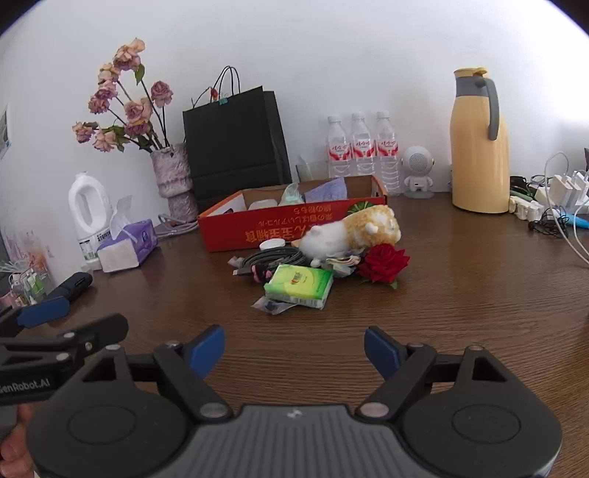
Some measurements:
### distance camera pixel (89,313)
Reply in plain English.
358 mm from the camera.

### Can you tell how far pixel (248,189) is from the camera? Reply in plain English.
The depth is 651 mm.

### Let me know the depth of pixel (341,141). Reply in plain English.
Roughly 632 mm.

